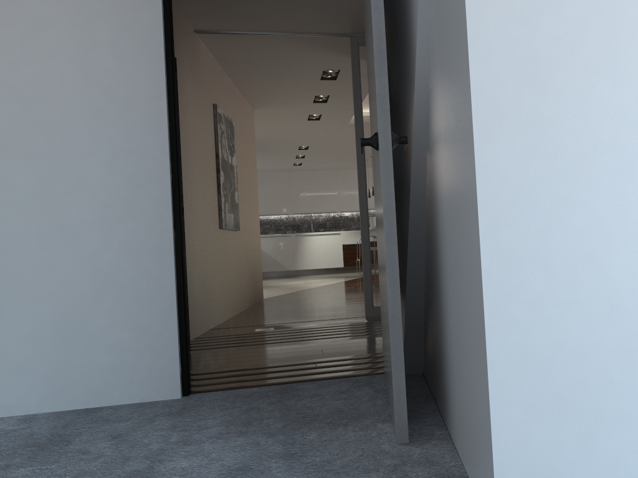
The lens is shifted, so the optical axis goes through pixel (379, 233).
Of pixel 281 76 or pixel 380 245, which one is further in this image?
pixel 281 76

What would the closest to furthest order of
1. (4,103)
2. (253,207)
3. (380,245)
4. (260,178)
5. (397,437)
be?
(397,437) → (380,245) → (4,103) → (253,207) → (260,178)

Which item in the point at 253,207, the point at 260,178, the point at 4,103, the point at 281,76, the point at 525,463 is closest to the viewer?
the point at 525,463

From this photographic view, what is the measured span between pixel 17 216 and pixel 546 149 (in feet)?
7.20

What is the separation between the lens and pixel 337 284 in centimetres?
918

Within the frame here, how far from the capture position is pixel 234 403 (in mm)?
2279

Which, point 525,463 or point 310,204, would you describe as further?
point 310,204

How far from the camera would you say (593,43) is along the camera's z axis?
1.15 m

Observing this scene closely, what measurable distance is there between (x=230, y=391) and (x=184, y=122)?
96.1 inches

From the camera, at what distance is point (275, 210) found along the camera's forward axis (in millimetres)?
12986

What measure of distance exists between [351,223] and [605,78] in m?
12.6

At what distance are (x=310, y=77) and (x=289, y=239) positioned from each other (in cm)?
705

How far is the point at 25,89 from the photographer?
2.32 metres

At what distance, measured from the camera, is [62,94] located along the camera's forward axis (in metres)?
2.35

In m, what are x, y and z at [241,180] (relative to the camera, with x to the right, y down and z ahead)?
(-1.56, -0.60, 6.19)

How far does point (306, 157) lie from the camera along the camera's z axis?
11265mm

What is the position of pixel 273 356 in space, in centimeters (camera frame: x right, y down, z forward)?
(-63, 73, 325)

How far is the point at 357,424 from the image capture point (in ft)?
6.28

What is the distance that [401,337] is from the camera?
171cm

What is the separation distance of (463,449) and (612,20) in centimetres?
112

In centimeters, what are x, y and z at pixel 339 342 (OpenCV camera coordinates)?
(-26, 71, 359)

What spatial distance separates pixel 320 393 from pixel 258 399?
0.26 m

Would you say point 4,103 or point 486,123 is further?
point 4,103
